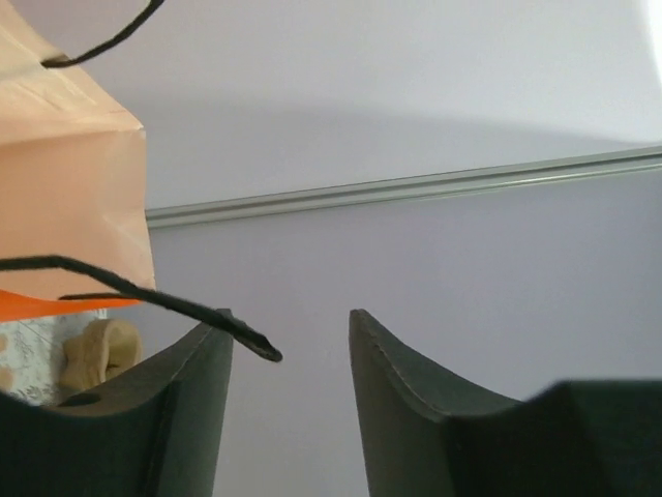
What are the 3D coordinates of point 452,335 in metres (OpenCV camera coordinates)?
(0.191, 0.139, 0.718)

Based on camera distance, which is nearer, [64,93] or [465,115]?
[64,93]

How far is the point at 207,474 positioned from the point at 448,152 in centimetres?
64.1

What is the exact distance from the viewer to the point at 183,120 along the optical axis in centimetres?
47.9

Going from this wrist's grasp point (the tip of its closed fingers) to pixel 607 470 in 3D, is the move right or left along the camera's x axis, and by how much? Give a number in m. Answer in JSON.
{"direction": "right", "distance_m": 0.033}

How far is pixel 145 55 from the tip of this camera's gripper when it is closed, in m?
0.321

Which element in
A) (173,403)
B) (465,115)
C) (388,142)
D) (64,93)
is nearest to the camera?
(173,403)

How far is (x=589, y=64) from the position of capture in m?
0.504

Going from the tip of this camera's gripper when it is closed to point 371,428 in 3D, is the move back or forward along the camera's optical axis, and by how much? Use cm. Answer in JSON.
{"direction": "back", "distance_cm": 4.4}

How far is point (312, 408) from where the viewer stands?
70.3cm

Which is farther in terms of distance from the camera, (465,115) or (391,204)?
(391,204)

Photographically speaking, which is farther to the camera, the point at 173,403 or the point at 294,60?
the point at 294,60

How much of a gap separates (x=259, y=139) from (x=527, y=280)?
478 mm

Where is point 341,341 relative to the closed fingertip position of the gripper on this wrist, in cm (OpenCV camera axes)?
(3.0, 12.9, 57.4)

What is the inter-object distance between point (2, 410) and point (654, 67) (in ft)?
2.218

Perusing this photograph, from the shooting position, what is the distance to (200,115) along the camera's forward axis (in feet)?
1.559

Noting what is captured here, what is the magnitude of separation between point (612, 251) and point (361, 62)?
548 millimetres

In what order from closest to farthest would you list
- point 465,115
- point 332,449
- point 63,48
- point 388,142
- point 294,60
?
1. point 63,48
2. point 294,60
3. point 465,115
4. point 388,142
5. point 332,449

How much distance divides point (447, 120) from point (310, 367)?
0.420 metres

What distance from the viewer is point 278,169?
0.653 meters

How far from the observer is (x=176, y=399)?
0.250 ft

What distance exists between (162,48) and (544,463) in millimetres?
406

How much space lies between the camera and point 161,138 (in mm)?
511

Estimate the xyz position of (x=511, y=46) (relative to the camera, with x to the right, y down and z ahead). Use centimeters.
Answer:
(17.4, -19.7, 44.5)

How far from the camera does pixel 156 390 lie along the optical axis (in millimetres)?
73

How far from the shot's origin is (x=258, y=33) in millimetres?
365

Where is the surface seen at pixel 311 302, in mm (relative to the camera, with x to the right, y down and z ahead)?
(-33, 90, 735)
